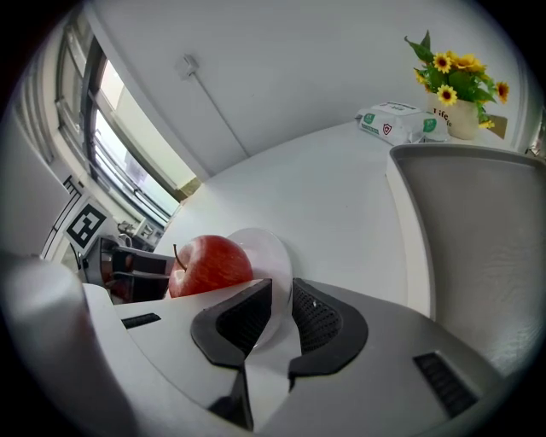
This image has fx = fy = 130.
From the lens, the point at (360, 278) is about 9.2 centimeters away.
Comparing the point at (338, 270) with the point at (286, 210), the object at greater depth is the point at (286, 210).
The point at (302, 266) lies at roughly 12.5 centimeters from the camera.
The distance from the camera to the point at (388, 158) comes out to 11.8 centimeters.
